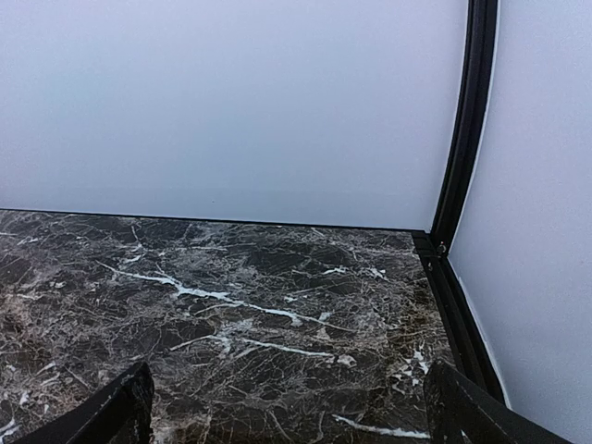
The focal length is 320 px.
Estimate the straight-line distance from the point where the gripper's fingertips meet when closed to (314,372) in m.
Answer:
0.176

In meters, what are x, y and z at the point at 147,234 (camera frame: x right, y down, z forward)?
(-0.203, 0.017, 0.429)

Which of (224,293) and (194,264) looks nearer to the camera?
(224,293)

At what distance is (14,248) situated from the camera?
384mm

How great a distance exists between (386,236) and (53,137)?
585mm

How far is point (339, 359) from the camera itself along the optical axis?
263 millimetres

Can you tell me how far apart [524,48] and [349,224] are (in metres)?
0.355

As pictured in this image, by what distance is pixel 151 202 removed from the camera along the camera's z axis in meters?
0.493

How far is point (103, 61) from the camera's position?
382mm

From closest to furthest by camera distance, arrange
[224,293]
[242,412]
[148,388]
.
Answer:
[148,388], [242,412], [224,293]

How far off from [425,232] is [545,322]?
0.275m

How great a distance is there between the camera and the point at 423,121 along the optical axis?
15.75 inches

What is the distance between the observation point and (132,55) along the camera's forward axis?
37.8 cm

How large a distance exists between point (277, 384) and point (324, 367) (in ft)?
0.143

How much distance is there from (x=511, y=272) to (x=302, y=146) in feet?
1.033

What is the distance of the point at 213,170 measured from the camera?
18.11 inches

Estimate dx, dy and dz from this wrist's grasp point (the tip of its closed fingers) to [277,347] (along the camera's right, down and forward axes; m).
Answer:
(-0.009, 0.062, 0.181)

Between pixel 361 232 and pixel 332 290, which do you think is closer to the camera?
pixel 332 290

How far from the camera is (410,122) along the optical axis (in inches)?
15.84

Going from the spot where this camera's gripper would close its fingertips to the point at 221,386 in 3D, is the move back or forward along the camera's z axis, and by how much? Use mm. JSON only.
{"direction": "forward", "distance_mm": 143}

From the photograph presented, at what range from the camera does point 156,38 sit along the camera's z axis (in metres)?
0.366

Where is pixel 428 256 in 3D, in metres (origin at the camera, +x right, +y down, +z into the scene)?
(0.197, 0.047, 0.411)

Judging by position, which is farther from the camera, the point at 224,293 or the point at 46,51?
the point at 46,51

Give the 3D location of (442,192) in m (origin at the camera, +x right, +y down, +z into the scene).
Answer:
(0.236, -0.045, 0.441)

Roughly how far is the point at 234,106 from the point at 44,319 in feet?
1.193

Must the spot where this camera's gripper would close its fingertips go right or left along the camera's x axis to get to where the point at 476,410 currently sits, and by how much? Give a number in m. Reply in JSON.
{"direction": "right", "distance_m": 0.048}

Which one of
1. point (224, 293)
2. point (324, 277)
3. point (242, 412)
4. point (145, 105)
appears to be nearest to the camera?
point (242, 412)
